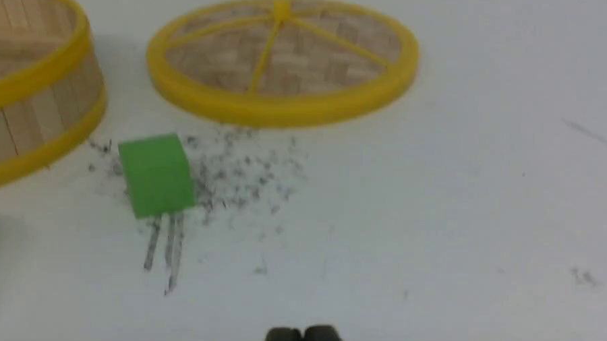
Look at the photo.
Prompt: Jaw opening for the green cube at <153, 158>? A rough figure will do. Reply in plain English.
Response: Close to 4 centimeters.

